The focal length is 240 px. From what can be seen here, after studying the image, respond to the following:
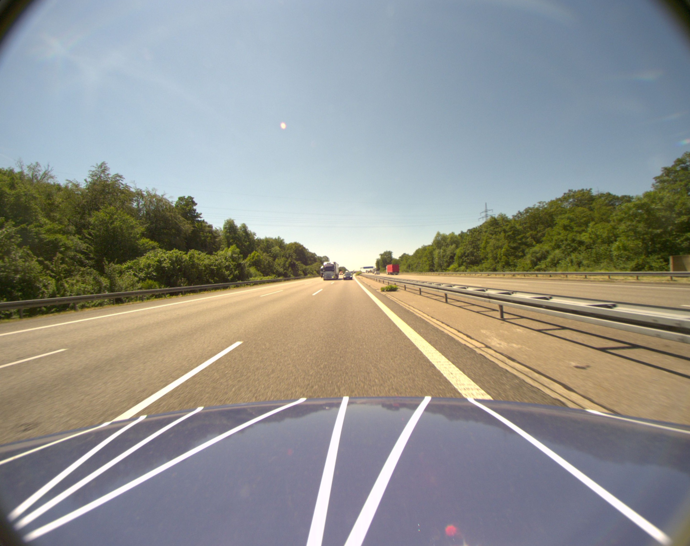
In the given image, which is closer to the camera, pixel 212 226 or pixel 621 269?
pixel 621 269

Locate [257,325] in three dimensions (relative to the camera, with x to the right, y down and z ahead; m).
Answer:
(-2.95, 1.65, 8.06)

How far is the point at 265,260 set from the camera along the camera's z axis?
51.4 m

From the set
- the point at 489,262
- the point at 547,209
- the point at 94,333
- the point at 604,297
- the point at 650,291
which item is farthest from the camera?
the point at 547,209

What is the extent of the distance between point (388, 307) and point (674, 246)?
28.6 metres

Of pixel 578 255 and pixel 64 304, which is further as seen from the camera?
pixel 578 255

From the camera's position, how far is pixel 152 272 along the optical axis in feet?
75.7

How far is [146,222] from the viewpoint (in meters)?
51.7

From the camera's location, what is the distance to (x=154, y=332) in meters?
7.34

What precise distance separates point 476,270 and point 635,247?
83.8ft

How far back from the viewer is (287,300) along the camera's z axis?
1515 cm

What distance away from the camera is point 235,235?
7110 cm

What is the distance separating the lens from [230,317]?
9506 millimetres

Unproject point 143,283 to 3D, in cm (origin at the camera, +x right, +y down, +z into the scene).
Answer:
(-1845, 68, 2200)

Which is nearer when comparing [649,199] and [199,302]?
[199,302]

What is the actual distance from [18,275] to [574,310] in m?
24.4

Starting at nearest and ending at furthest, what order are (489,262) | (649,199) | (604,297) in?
(604,297) → (649,199) → (489,262)

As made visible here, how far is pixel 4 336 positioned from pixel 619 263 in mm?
39830

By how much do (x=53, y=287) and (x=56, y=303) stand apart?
5041 millimetres

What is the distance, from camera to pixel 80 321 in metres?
9.79

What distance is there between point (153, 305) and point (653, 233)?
38.9 m

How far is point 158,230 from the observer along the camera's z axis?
50526 millimetres

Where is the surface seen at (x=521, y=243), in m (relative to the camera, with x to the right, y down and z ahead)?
(34.20, -6.29, 47.29)
